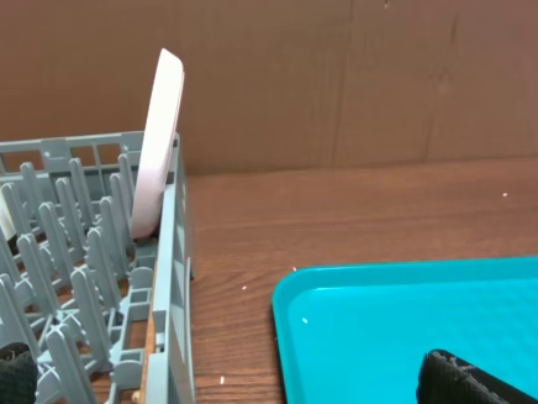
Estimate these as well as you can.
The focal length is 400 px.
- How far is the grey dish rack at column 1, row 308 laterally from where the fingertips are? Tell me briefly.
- I'd say 15 cm left.
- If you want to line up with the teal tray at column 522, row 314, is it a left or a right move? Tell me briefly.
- I'd say right.
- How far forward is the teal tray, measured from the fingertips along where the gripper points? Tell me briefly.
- I'd say 19 cm.
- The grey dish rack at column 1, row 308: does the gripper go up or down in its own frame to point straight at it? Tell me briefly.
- You'd move down.
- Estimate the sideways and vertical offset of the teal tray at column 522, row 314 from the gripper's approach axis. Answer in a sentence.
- It's 24 cm right and 14 cm down in the gripper's frame.
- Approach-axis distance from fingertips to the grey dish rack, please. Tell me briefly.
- 14 cm more.
